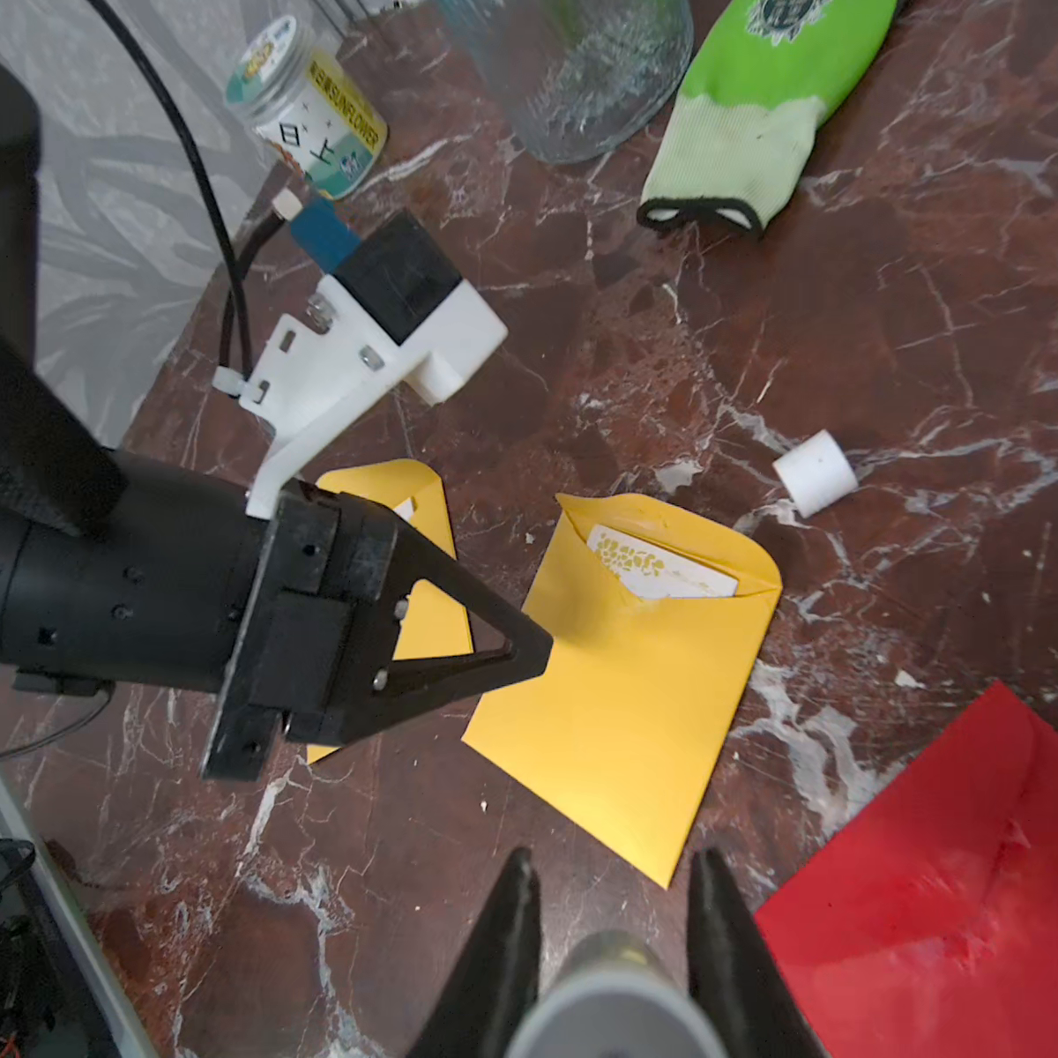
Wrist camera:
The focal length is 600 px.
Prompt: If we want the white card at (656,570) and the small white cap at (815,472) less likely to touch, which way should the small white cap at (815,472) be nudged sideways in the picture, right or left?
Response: Right.

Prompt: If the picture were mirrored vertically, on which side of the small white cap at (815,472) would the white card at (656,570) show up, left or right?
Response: Left.

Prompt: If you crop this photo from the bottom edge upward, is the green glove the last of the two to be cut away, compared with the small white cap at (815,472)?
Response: Yes.

